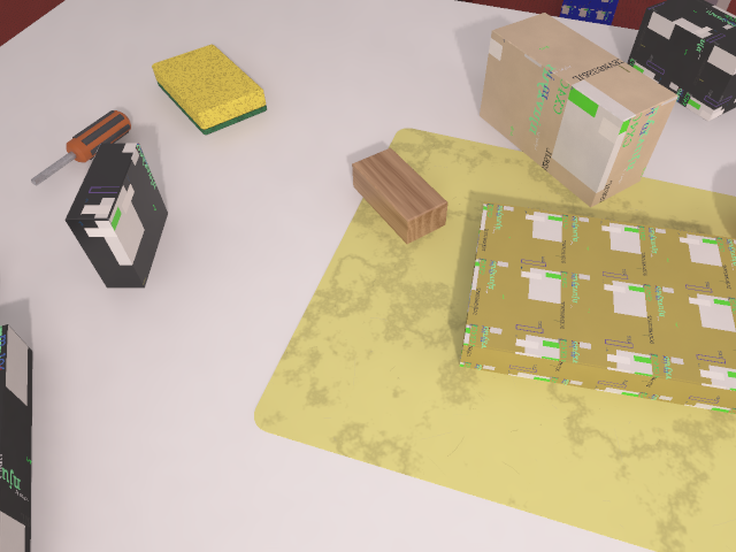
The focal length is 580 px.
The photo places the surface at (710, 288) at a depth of 415mm.
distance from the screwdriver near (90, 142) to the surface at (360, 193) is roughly 256mm
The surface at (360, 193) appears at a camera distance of 529mm.
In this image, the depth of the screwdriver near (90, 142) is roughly 556mm.
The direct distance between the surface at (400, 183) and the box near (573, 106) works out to 161mm.
